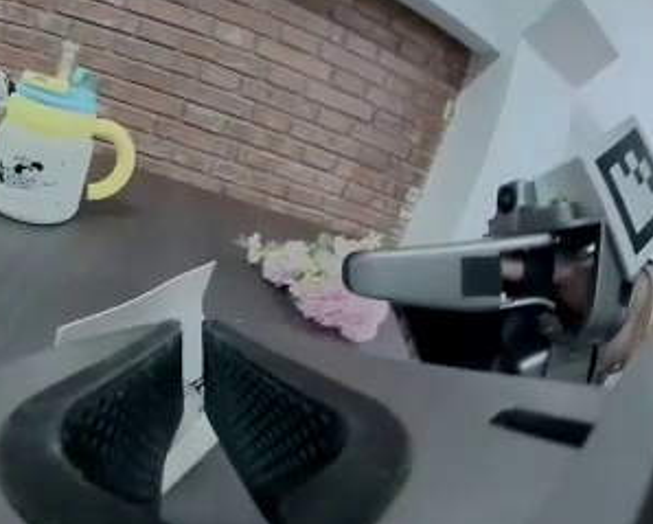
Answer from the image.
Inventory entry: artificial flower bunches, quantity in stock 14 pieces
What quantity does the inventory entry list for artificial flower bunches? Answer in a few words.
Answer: 14 pieces
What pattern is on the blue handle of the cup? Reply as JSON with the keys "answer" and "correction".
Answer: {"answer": null, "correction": "The cup's handle is yellow, not blue, and it looks plain."}
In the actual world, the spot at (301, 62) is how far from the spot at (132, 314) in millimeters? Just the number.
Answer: 833
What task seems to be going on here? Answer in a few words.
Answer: Gripping a piece of paper
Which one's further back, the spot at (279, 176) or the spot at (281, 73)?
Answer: spot at (279, 176)
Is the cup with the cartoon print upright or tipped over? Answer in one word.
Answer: Upright
